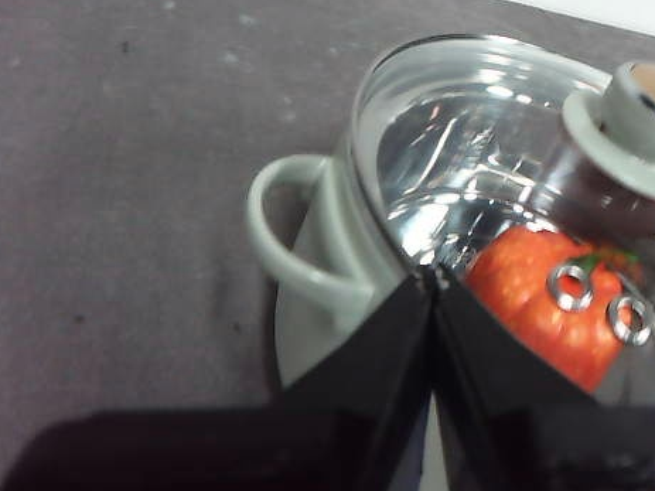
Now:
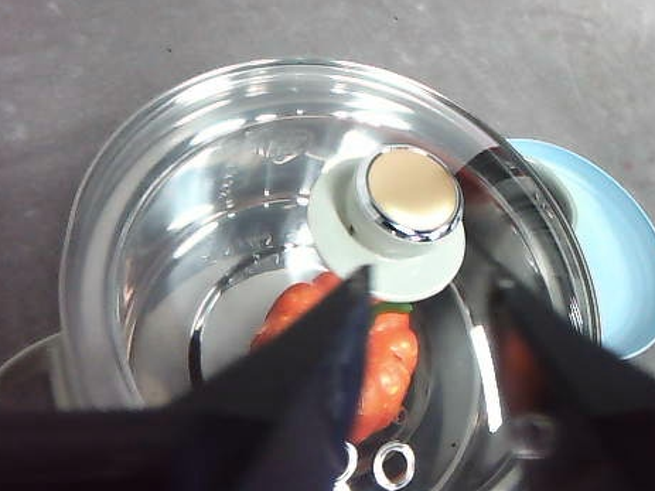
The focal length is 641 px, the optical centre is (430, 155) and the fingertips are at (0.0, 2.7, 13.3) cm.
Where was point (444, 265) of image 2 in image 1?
out of view
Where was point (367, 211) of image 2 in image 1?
[628, 92]
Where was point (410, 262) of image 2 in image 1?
out of view
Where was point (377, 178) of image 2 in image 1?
[638, 73]
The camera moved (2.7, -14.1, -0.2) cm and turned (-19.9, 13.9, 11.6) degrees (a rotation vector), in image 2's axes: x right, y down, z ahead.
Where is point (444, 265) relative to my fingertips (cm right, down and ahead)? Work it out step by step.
Match in image 1: out of view, so can't triangulate
Depth by eye ≈ 26.2 cm
Right of the camera = (x − centre x) × depth ÷ focal length = (444 − 430) × 26.2 ÷ 641 = 0.6 cm
Down from the camera = (y − centre y) × depth ÷ focal length = (265 − 155) × 26.2 ÷ 641 = 4.5 cm
From the fingertips = (right, down, depth) − fingertips = (0.6, 4.5, 26.2) − (0.0, 2.7, 13.3) = (0.6, 1.8, 12.9) cm
Is that point where the fingertips would close? no
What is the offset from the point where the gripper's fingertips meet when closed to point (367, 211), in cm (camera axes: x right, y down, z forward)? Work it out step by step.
Match in image 1: (628, 92)
Lens distortion: small
Without the rotation = (628, 92) rotated by (19.9, -13.9, -11.6) degrees = (437, -169)
Disparity in y = -169 − 211 = -380 px
Pixels from centre = -169 − 155 = -324 px
Depth = (focal length × move down − pixels from centre × move ahead) ÷ disparity = (641 × (-14.1) − (-324) × (-0.2)) ÷ (-380) = (-9038.1 − 64.8) ÷ (-380) = -9102.9 ÷ (-380) = 24.0 cm
Right of the camera = (x − centre x) × depth ÷ focal length = (367 − 430) × 24.0 ÷ 641 = -2.4 cm
Down from the camera = (y − centre y) × depth ÷ focal length = (211 − 155) × 24.0 ÷ 641 = 2.1 cm
From the fingertips = (right, down, depth) − fingertips = (-2.4, 2.1, 24.0) − (0.0, 2.7, 13.3) = (-2.4, -0.6, 10.7) cm
Is that point where the fingertips would close? no
